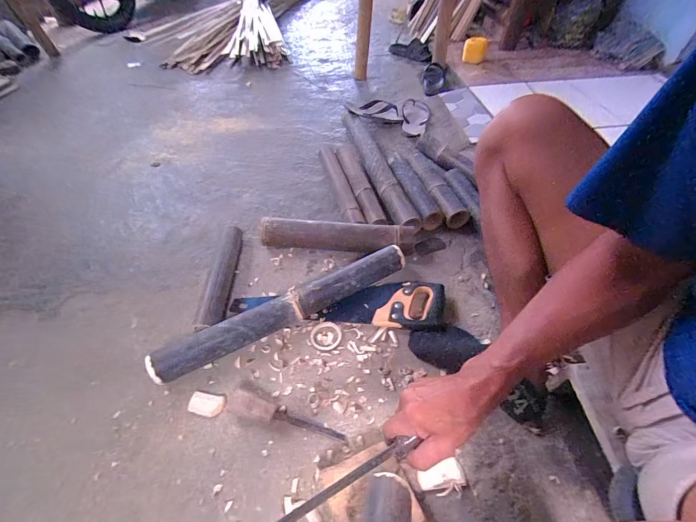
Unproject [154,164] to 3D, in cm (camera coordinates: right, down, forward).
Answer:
(-65.9, -32.7, 107.0)

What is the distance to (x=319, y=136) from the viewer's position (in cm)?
117.3

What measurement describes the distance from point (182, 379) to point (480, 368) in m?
0.530

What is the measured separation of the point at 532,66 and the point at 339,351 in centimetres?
149.6

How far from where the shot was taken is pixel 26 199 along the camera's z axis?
100.5cm

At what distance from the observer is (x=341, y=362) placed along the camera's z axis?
61.1cm

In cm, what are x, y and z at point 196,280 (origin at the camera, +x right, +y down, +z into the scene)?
(-36.7, 4.8, 76.1)

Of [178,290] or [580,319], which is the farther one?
[178,290]

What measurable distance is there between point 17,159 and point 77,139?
0.645 ft

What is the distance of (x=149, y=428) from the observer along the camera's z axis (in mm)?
541

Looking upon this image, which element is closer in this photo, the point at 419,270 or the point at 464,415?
the point at 464,415

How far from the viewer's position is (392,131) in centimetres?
113.2

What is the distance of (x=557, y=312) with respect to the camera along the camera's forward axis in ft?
1.143

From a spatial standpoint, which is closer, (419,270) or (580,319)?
(580,319)

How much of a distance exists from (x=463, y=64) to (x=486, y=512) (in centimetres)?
154.6

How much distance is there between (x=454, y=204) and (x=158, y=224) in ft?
2.647

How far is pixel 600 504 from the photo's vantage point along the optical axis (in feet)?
1.486

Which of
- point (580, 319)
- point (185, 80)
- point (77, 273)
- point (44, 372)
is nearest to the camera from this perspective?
point (580, 319)

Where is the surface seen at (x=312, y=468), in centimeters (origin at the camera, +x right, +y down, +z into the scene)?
(-5.6, 32.9, 49.8)

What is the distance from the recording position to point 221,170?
3.421 ft

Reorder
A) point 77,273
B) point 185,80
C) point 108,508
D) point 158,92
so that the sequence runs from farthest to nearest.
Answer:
point 185,80 > point 158,92 > point 77,273 > point 108,508

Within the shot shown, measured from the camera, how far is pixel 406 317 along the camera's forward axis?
2.093 feet

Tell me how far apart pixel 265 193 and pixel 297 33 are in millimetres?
1427
